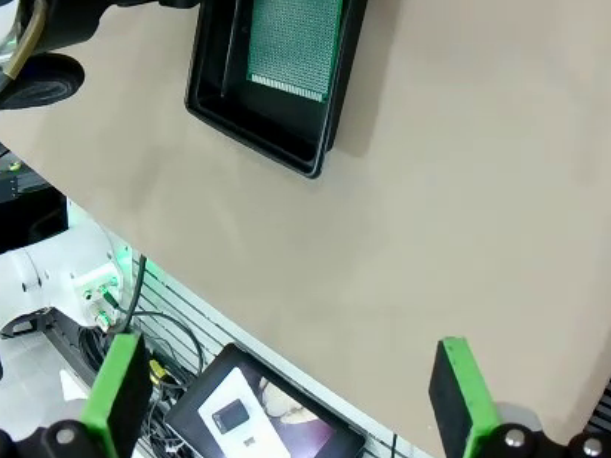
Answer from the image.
### What's the range from the camera to pixel (577,205), in inches? Answer in JSON.
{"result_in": 10.4}

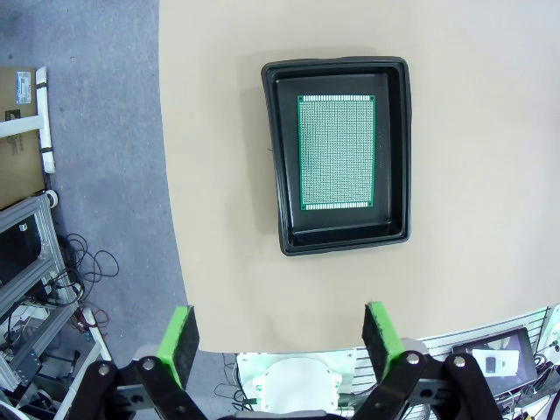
### What's the range from the camera to pixel (152,241), in inches? Answer in JSON.
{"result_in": 50.8}

